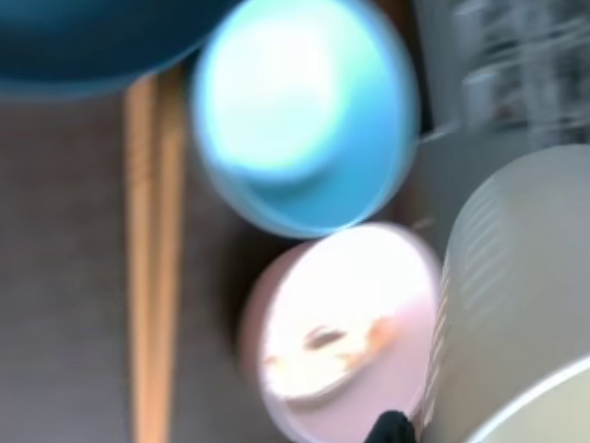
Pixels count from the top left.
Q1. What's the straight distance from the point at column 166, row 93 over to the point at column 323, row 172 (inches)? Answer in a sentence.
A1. I get 3.6 in.

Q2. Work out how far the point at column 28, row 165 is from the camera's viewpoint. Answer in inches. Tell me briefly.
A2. 10.8 in from the camera.

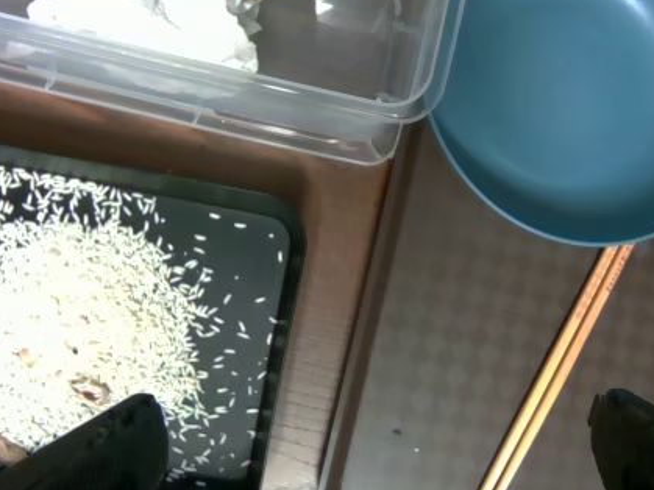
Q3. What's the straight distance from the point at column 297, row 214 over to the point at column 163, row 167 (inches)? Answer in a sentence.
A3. I get 3.3 in.

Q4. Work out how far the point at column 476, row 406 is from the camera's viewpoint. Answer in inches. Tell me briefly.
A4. 12.3 in from the camera.

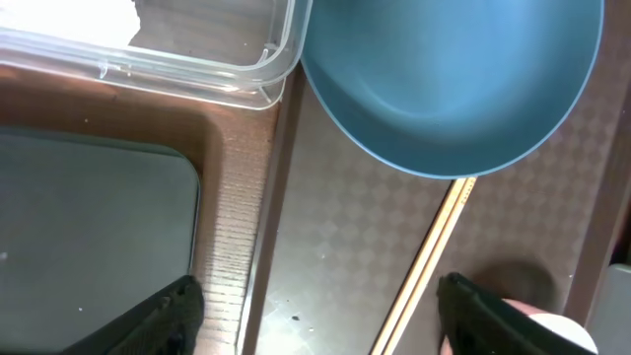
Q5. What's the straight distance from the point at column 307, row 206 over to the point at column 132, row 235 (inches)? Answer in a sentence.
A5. I get 5.0 in.

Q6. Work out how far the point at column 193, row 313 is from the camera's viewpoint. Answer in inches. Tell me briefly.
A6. 3.5 in from the camera.

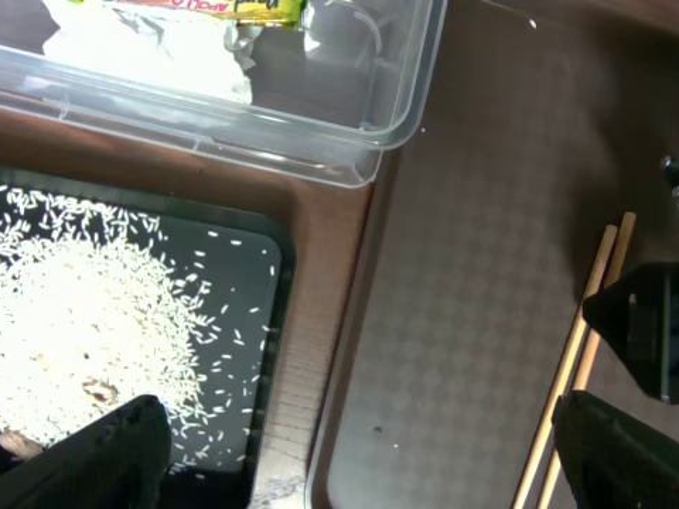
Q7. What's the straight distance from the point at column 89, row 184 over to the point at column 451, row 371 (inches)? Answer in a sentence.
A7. I get 10.7 in.

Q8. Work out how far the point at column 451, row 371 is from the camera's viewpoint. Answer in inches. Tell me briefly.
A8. 12.5 in from the camera.

